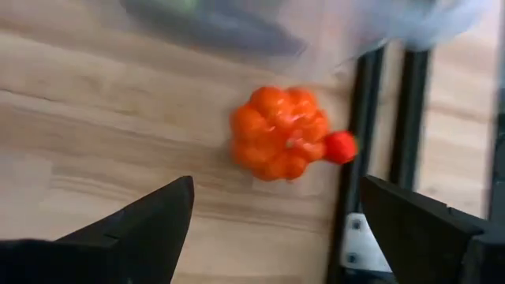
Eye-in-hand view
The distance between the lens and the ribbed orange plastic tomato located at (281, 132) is eight inches.
